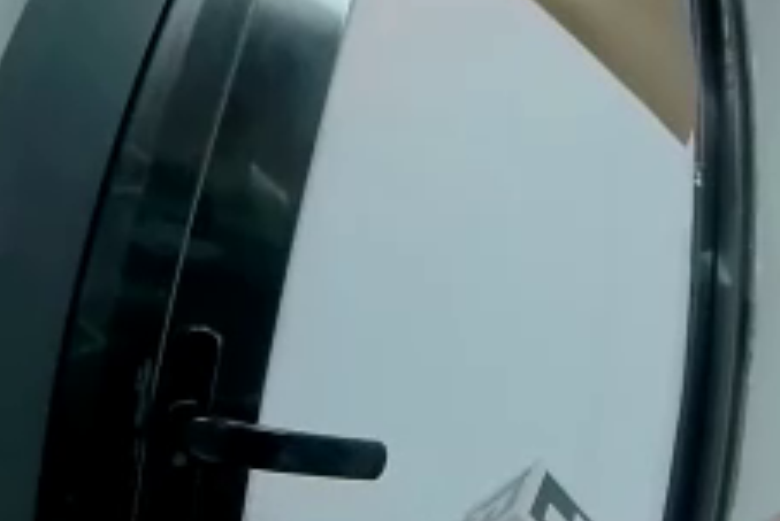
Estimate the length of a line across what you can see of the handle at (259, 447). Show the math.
Real span ≈ 11.8 cm
Edges: (180, 437), (385, 463)
Apparent span = √((385 − 180)² + (463 − 437)²) = 207 px
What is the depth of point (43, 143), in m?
0.193
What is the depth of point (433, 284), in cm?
42.1
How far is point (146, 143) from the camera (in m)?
0.234
